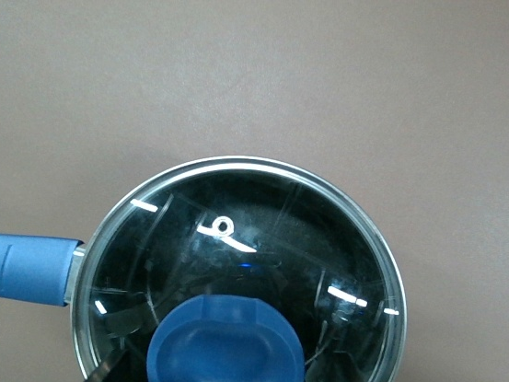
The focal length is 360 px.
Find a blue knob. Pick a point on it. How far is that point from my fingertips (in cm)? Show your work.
Where the fingertips would meet: at (231, 359), depth ~ 16.4 cm
Blue knob: at (225, 362), depth ~ 13.9 cm
Forward = object depth - fingertip depth = 13.9 - 16.4 = -2.5 cm
Right of the fingertips ~ -0.1 cm
Down from the fingertips ~ -0.9 cm
Total distance = sqrt(forward**2 + right**2 + down**2) = sqrt((-2.5)**2 + (-0.1)**2 + (-0.9)**2) = 2.7 cm
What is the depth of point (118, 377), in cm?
13.8
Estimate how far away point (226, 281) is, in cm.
17.6
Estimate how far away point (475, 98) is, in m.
0.253
